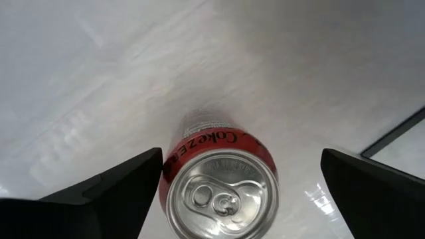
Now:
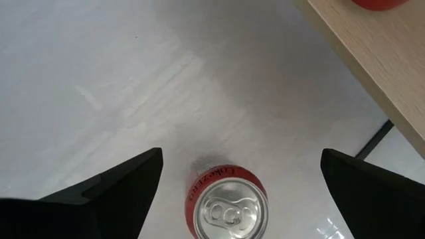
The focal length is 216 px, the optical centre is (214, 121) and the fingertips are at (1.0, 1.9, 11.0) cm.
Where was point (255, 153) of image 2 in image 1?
[261, 114]
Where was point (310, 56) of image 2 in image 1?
out of view
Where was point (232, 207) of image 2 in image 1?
[227, 191]
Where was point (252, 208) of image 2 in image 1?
[255, 194]
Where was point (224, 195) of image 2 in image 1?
[216, 173]
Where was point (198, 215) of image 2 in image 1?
[174, 197]
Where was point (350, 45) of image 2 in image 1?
out of view
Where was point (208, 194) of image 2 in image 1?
[193, 169]
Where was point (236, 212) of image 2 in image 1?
[231, 200]
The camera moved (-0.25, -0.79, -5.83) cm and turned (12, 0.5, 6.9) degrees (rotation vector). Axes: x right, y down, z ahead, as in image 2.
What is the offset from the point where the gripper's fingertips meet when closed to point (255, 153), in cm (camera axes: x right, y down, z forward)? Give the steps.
Same point in image 1: (261, 114)
Lens distortion: small
With the camera's turn undone = (261, 114) rotated by (-12, -0.5, -6.9) degrees = (261, 154)
Shift in x = 261 - 255 = 6 px, too small to triangulate
Depth ≈ 27.9 cm
Right of the camera = (x - centre x) * depth / focal length = (255 - 214) * 27.9 / 216 = 5.3 cm
Down from the camera = (y - centre y) * depth / focal length = (153 - 121) * 27.9 / 216 = 4.1 cm
From the fingertips = (right, down, depth) - fingertips = (5.3, 4.1, 27.9) - (1.0, 1.9, 11.0) = (4.3, 2.2, 16.9) cm
Is that point where the fingertips would close? no
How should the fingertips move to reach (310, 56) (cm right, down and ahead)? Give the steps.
Same point in image 1: out of view, so can't triangulate
Depth ≈ 29.8 cm
Right of the camera ≈ 13.4 cm
Down from the camera ≈ -9.2 cm
From the fingertips = (right, down, depth) - fingertips = (13.4, -9.2, 29.8) - (1.0, 1.9, 11.0) = (12.4, -11.1, 18.8) cm
Is that point where the fingertips would close? no
